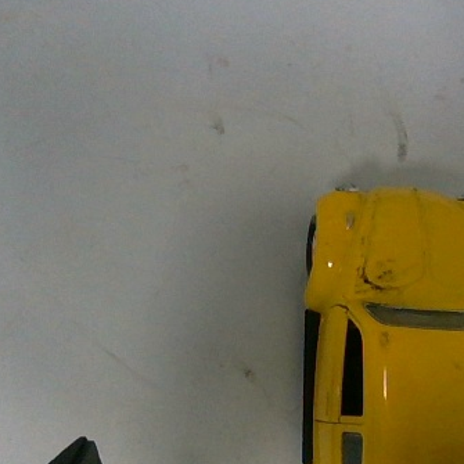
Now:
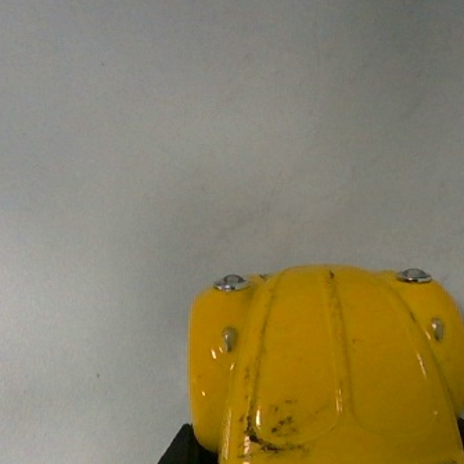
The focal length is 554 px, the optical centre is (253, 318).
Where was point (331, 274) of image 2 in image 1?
moved
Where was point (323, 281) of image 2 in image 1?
moved
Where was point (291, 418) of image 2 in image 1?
moved
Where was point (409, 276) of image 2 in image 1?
moved
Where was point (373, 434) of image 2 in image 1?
moved
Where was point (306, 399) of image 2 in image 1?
moved
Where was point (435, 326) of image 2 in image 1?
moved
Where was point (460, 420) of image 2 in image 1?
on the gripper
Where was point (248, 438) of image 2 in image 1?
moved
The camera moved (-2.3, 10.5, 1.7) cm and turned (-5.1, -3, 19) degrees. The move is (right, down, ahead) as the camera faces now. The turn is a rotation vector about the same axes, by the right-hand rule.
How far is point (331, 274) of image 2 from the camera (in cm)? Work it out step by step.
In image 1: it moved, so can't triangulate
Depth ≈ 8.7 cm
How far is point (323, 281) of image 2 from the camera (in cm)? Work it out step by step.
In image 1: it moved, so can't triangulate
Depth ≈ 8.5 cm
